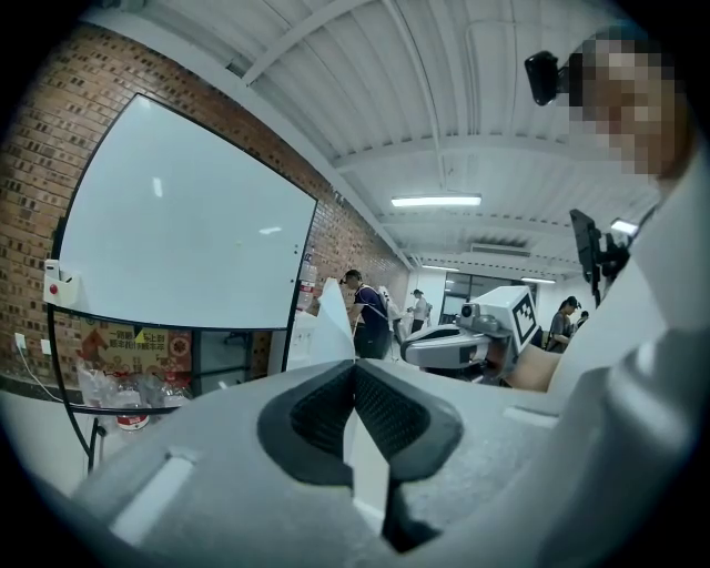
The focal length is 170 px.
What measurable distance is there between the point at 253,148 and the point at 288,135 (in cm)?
52.5

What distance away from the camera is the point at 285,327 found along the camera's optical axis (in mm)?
1027

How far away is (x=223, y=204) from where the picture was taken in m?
0.62

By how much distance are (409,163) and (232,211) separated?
2.37m

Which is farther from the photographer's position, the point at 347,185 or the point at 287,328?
the point at 347,185

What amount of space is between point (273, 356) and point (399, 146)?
9.148 ft

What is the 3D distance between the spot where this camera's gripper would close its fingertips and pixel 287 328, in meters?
1.07

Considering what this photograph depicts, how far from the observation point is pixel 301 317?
1510mm

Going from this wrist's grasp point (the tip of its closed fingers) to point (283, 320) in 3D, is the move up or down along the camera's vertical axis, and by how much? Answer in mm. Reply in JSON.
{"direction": "down", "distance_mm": 189}

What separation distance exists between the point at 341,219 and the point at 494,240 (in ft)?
12.99

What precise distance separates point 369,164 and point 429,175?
93.2 cm

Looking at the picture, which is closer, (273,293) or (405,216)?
(273,293)

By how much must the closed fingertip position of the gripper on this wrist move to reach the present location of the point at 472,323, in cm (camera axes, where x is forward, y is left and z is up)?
(9.8, -15.5, -0.5)

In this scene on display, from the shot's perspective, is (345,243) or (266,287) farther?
(345,243)

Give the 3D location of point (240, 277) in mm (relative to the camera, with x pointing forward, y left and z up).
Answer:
(753, 601, 24)

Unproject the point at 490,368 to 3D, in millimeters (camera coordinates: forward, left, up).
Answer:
(176, -180, -117)

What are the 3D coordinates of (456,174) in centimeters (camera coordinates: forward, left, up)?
(199.1, -144.6, 158.4)

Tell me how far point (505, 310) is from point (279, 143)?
2125 millimetres

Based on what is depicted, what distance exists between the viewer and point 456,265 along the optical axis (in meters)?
5.34

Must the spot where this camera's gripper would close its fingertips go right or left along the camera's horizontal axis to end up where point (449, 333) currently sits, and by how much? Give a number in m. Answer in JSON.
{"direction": "right", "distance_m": 0.123}

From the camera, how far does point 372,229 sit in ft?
11.47

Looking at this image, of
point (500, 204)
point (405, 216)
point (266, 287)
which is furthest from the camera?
point (405, 216)

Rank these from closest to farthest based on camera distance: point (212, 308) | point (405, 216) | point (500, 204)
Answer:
point (212, 308), point (500, 204), point (405, 216)

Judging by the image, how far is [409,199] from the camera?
219.0 centimetres

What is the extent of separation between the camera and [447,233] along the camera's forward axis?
396.2 cm

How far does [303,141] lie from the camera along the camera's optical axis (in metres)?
1.61

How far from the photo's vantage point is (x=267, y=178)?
2.572ft
